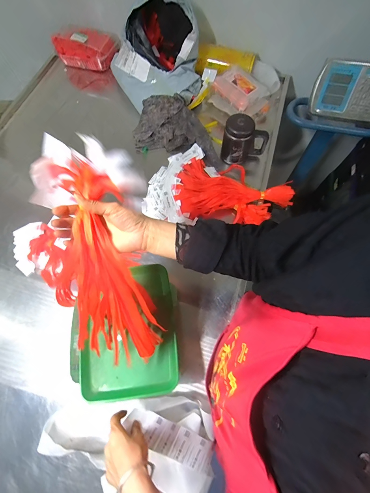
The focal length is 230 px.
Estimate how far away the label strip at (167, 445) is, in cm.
51.0
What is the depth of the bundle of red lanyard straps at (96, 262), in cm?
42.3
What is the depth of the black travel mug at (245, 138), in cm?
80.8
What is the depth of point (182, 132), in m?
0.84
